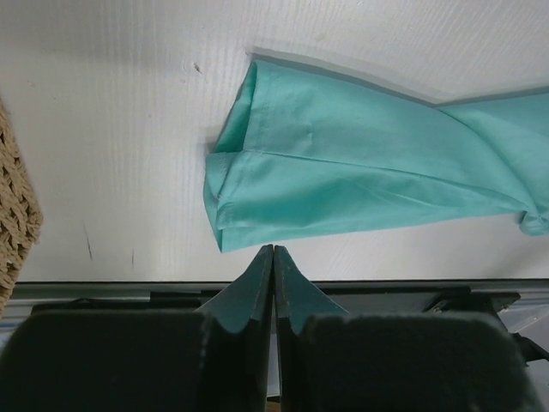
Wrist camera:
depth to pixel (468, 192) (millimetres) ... 326
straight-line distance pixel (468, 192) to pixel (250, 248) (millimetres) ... 236
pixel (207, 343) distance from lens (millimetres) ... 32
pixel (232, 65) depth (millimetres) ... 220
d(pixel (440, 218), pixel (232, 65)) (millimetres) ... 272
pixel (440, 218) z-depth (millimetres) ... 361
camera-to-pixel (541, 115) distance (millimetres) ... 276
